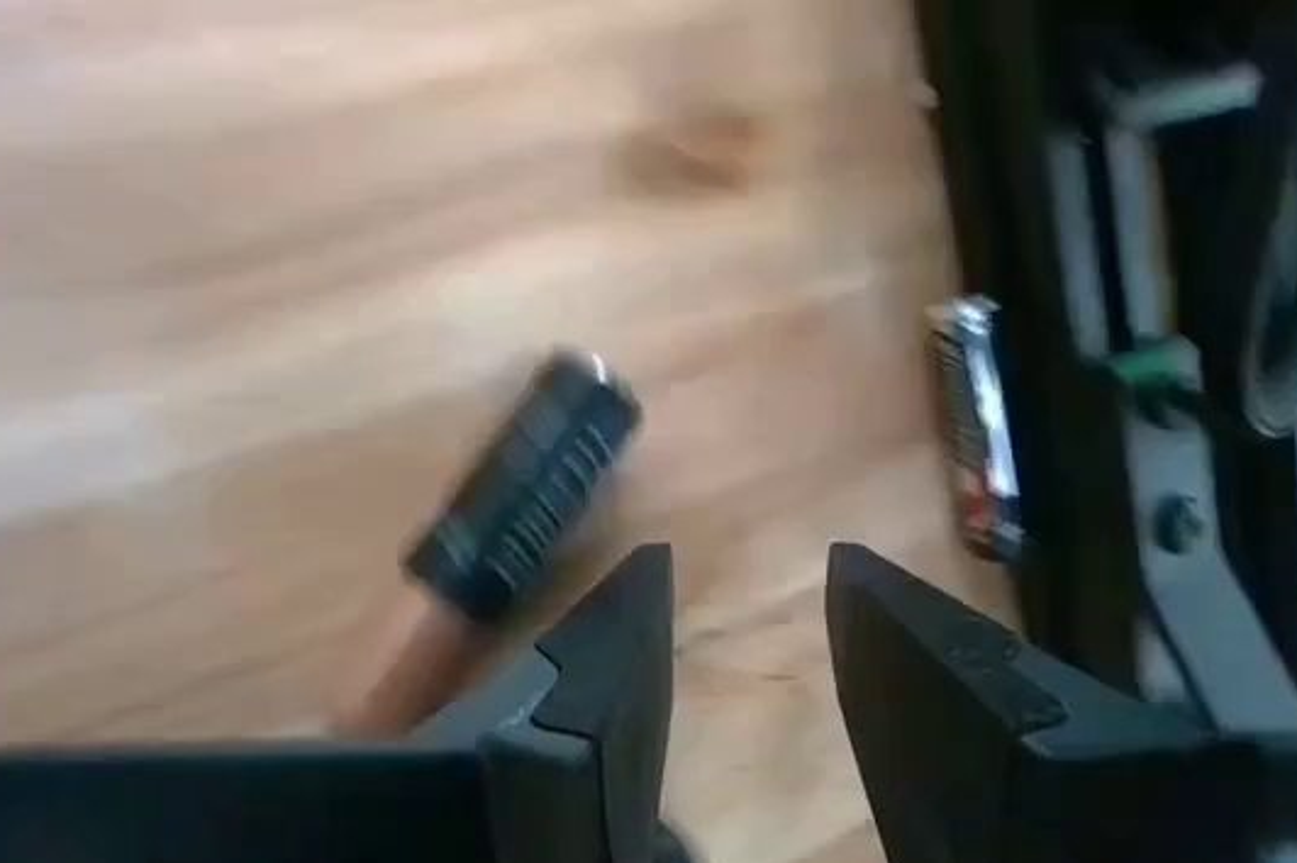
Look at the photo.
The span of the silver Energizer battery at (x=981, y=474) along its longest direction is five centimetres.
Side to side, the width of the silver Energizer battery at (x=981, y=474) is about one centimetre.
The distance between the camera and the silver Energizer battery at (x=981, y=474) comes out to thirteen centimetres.
